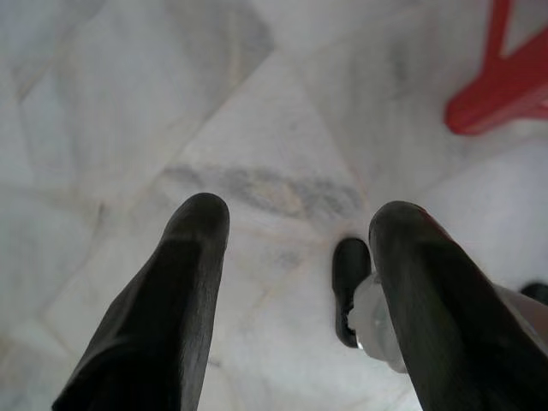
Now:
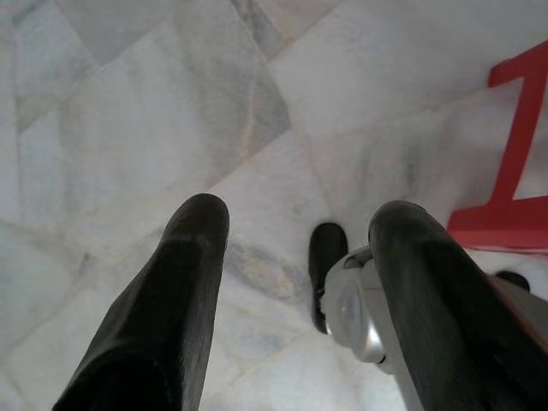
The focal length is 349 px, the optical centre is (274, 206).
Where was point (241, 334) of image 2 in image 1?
[258, 255]
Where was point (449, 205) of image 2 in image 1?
[443, 94]
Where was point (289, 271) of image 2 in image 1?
[295, 186]
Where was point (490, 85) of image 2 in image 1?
out of view
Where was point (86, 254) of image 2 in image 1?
[101, 206]
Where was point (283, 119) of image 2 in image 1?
[267, 41]
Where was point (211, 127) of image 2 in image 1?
[200, 61]
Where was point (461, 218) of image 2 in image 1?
[456, 103]
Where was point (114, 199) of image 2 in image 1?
[118, 148]
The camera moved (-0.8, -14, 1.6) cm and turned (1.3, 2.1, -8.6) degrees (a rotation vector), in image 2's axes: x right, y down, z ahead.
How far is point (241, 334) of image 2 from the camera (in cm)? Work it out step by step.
In image 1: (258, 255)
Lens distortion: small
Corrected for the turn = (258, 255) rotated by (-1.3, -2.1, 8.6) degrees = (237, 259)
Disparity in y = 259 - 334 = -75 px
Pixels from centre = 259 - 206 = 53 px
Depth = (focal length · move down - pixels from centre · move ahead) / disparity = (349 · (-14) - 53 · 1.6) / (-75) = (-4886 - 84.8) / (-75) = -4970.8 / (-75) = 66.3 cm
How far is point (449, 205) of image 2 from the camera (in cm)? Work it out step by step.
In image 1: (443, 94)
Lens distortion: small
Corrected for the turn = (443, 94) rotated by (-1.3, -2.1, 8.6) degrees = (440, 129)
Disparity in y = 129 - 205 = -76 px
Pixels from centre = 129 - 206 = -77 px
Depth = (focal length · move down - pixels from centre · move ahead) / disparity = (349 · (-14) - (-77) · 1.6) / (-76) = (-4886 - (-123.2)) / (-76) = -4762.8 / (-76) = 62.7 cm
